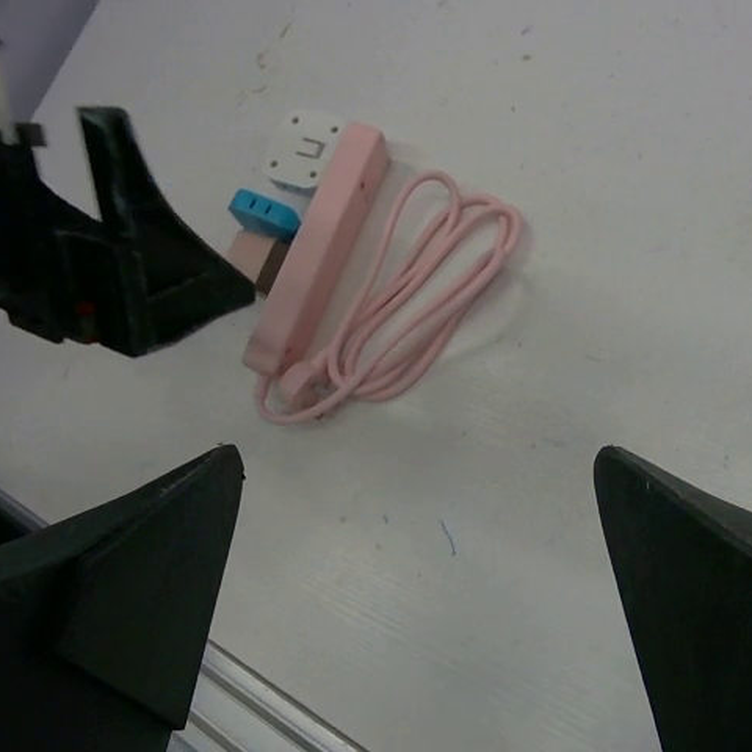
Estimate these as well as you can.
Question: If a banner gradually covered the image from the top down, which of the white plug seen at (304,141) or the pink socket strip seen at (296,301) would be hidden first?
Answer: the white plug

Question: If pixel rows were numbered from the bottom of the photo upward, which of the pink socket strip or the white plug seen at (304,141) would sit on a higher-numbered row?
Answer: the white plug

